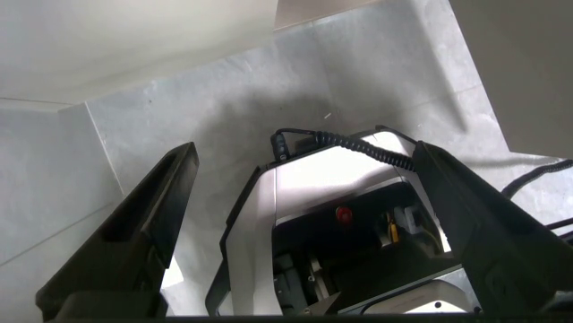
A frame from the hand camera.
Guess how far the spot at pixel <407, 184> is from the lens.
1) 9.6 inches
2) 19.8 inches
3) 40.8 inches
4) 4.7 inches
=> 2
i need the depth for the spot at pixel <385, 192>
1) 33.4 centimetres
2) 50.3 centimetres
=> 2
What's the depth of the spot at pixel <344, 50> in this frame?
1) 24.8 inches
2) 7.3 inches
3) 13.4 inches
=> 1
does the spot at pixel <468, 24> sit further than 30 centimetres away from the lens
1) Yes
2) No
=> 1
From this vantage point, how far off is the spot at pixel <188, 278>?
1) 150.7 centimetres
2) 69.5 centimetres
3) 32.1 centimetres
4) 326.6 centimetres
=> 2
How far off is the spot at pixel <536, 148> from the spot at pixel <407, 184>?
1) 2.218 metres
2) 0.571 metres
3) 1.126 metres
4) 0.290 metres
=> 4
